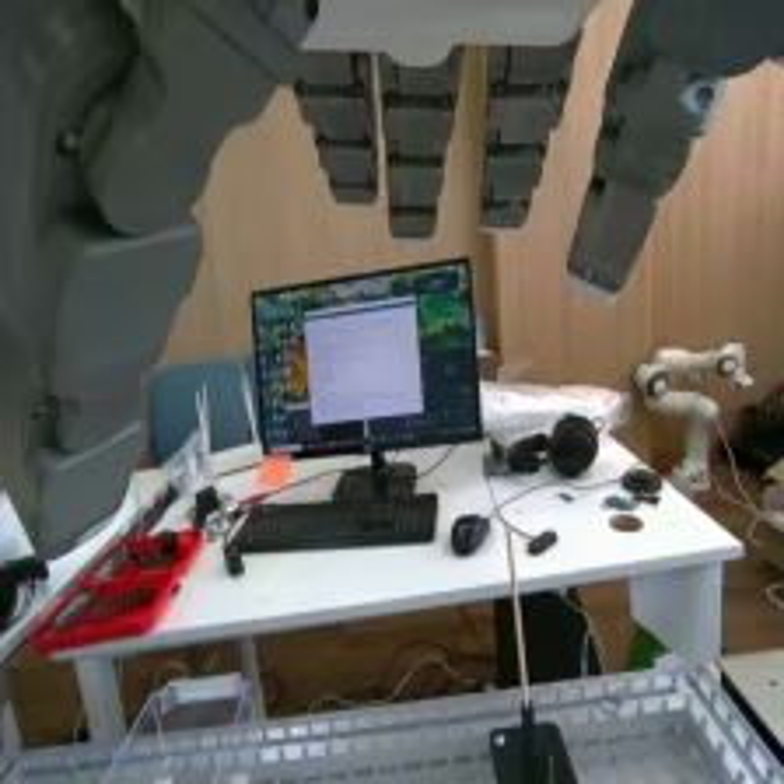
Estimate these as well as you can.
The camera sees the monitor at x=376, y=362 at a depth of 115.0 centimeters.
